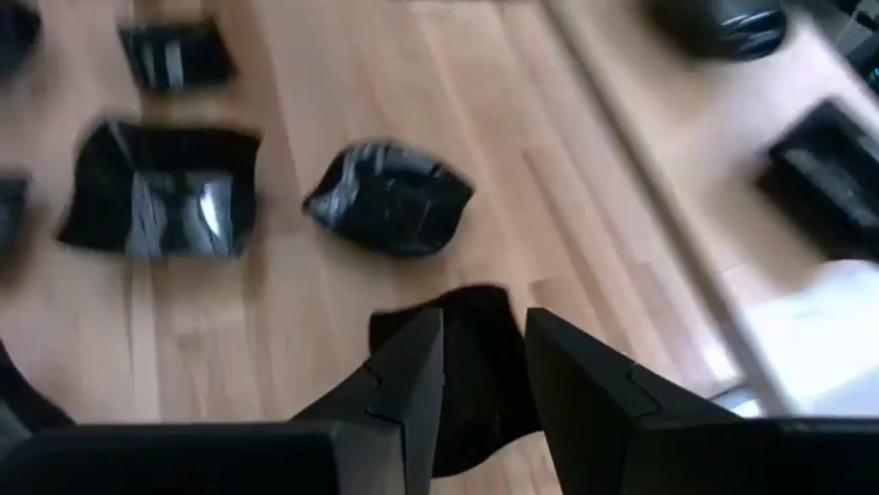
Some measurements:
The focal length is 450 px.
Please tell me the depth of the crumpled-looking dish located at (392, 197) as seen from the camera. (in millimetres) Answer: Roughly 282 mm from the viewpoint.
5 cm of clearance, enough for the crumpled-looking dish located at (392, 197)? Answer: no
